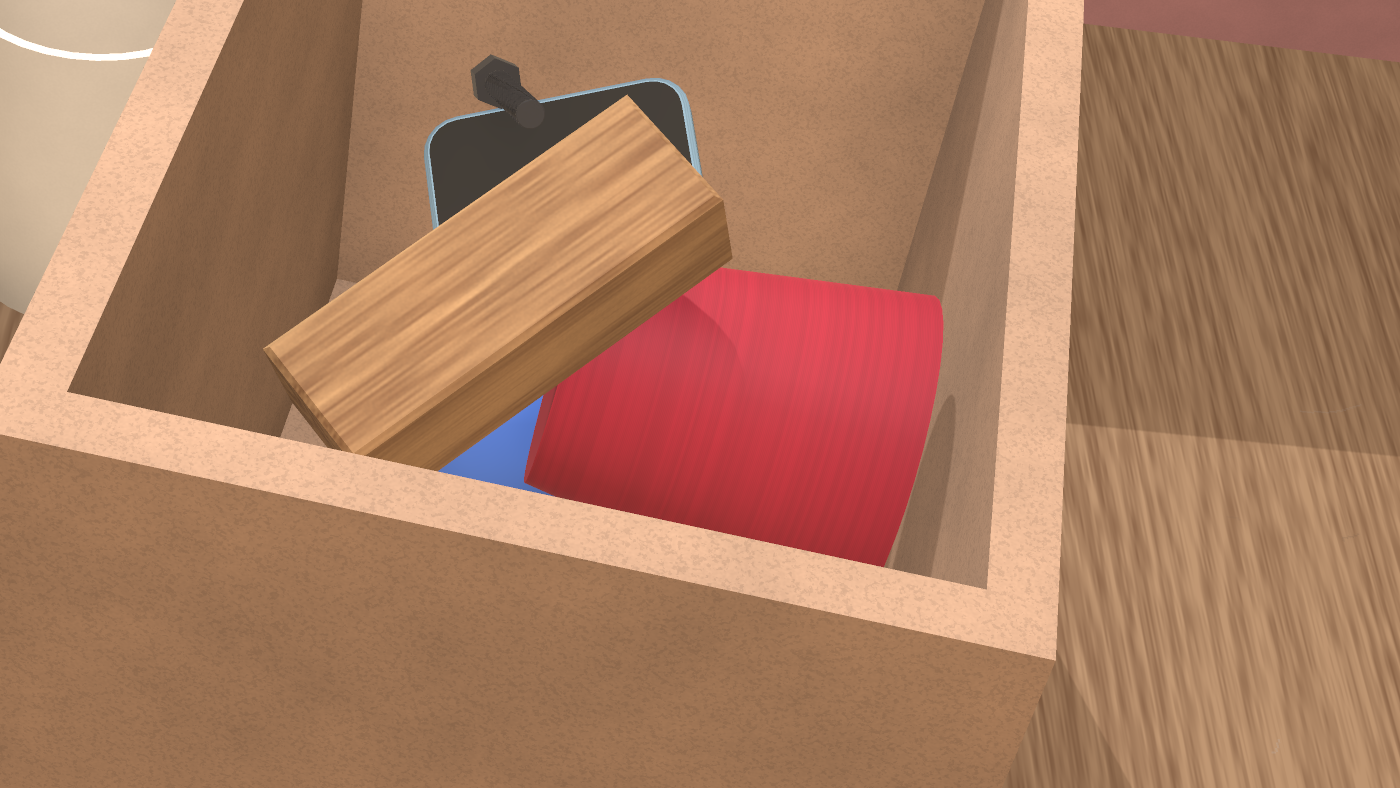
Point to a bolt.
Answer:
(506,91)

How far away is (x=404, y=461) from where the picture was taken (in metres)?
0.539

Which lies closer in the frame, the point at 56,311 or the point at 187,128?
the point at 56,311

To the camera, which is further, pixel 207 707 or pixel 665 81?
pixel 665 81

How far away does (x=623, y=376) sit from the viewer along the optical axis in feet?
1.849

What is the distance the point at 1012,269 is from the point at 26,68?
0.318 m

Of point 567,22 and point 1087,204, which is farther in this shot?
point 1087,204

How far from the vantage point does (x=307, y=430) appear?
2.515ft

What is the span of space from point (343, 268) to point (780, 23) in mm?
175

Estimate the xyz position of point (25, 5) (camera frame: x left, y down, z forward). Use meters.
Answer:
(0.207, -0.119, 0.784)

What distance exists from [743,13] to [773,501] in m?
0.205

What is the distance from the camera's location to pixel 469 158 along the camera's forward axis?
704 mm

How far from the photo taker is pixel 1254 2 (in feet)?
3.661

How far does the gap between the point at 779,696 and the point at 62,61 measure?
33.7 cm

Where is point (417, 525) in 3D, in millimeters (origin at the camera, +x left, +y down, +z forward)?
(51, 24, 460)

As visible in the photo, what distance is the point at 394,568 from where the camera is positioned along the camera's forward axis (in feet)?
1.538

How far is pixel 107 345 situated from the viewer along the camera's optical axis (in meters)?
0.494

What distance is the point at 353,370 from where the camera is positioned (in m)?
0.533
